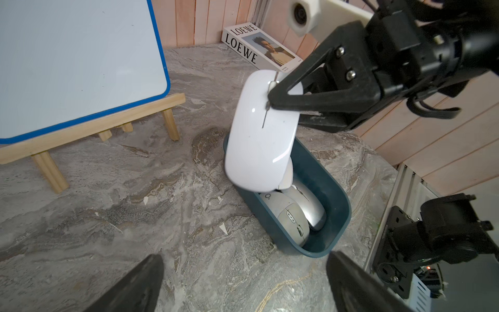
the oval white mouse at (286, 210) L/R of the fingertips:
right
the wooden easel at (97, 126) L/R of the fingertips:
left
vertical error from the gripper's centerline to the wooden easel at (97, 126), wrist view:
2.4 centimeters up
